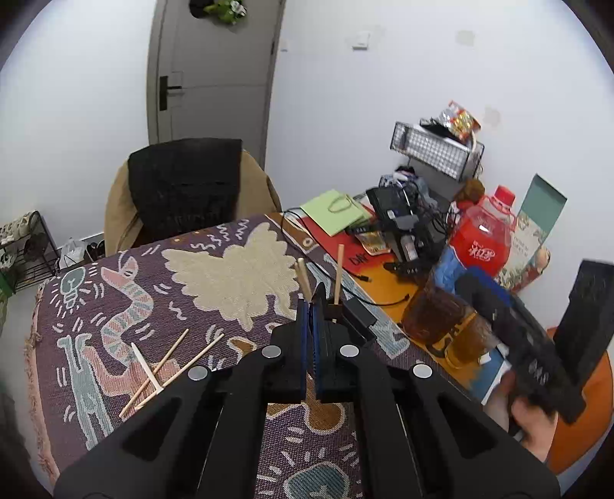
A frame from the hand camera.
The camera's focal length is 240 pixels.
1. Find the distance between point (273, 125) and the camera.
157.0 cm
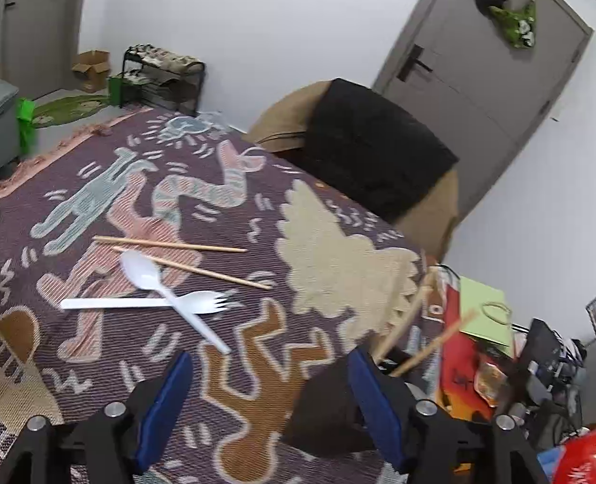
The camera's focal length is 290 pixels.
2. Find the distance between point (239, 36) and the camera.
145.0 cm
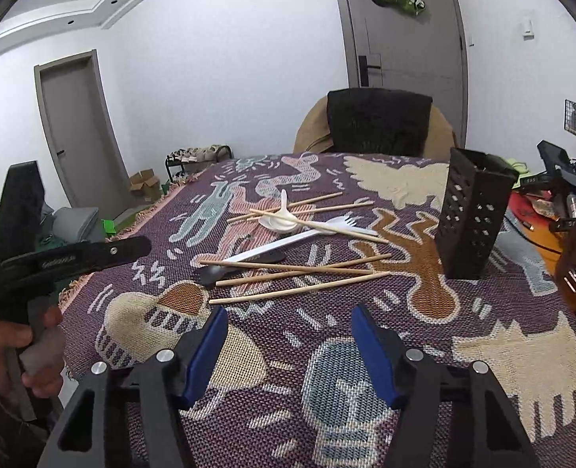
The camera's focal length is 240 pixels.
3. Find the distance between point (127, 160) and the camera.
227.0 cm
